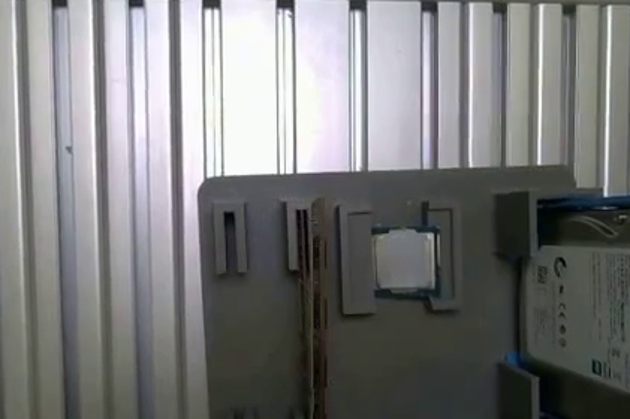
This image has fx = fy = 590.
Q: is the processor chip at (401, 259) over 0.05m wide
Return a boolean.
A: False
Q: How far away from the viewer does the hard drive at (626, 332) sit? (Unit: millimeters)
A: 234mm.
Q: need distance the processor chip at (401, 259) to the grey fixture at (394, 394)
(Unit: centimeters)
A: 7.4cm.
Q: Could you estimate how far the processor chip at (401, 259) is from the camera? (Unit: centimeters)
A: 30.8cm.
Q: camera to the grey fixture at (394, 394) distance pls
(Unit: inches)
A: 12.6in.
